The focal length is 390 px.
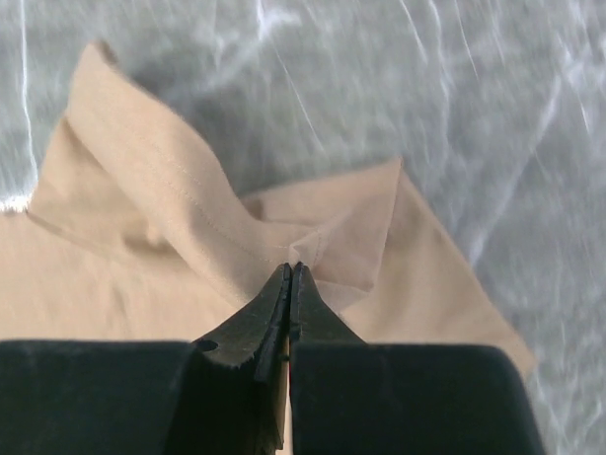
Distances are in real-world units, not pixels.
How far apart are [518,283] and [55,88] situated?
284 millimetres

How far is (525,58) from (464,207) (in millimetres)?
91

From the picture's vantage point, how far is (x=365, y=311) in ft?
0.748

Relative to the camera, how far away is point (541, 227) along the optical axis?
23.3 centimetres

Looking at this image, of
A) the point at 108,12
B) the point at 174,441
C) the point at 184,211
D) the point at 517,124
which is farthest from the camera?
the point at 517,124

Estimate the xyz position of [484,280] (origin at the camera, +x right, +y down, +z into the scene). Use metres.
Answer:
(0.110, 0.032, 0.235)

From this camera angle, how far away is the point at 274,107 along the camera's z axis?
209 millimetres

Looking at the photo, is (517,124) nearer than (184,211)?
No

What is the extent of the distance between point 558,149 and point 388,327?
146 mm

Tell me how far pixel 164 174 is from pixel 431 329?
175 millimetres

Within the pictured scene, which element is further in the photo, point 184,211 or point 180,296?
point 180,296

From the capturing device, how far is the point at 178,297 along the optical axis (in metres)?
0.219

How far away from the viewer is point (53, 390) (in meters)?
0.032

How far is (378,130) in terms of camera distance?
0.216 m

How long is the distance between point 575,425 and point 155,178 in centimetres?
30.4

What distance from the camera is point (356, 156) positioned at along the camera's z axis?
217mm

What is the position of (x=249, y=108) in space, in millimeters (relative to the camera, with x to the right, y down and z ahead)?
(-29, -64, 208)

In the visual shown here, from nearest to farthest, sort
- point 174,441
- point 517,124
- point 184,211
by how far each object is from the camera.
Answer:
point 174,441, point 184,211, point 517,124

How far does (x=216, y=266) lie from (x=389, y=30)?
0.155 metres

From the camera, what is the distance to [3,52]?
0.194 m

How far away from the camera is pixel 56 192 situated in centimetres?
20.3

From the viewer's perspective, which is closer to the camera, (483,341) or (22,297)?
(22,297)

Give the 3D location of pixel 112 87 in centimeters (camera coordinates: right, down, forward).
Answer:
(-8.7, -6.4, 17.6)
